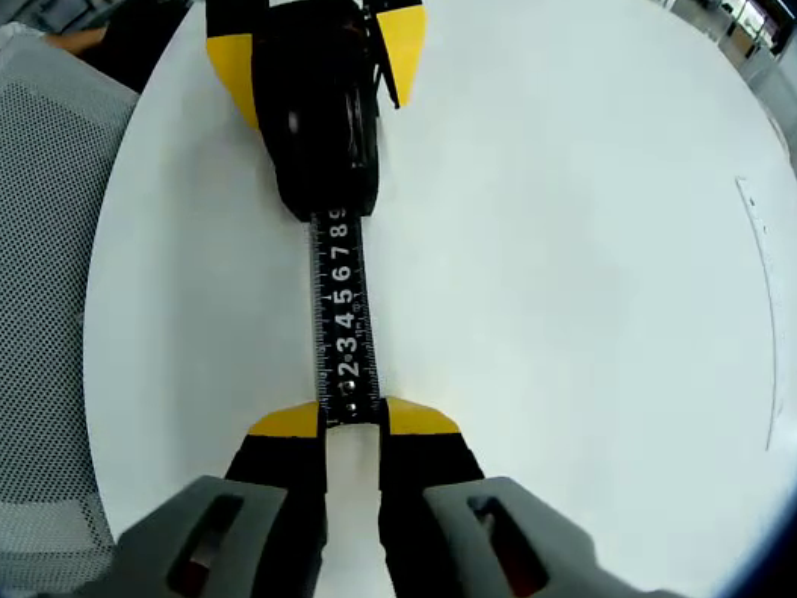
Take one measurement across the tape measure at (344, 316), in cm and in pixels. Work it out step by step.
Real size ≈ 2.3 cm
Endpoints: (313, 319), (369, 314)
Size in pixels = √((369 − 313)² + (319 − 314)²) = 56 px
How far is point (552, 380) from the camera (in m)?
0.12
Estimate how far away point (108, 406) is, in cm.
13.3
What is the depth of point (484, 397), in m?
0.12
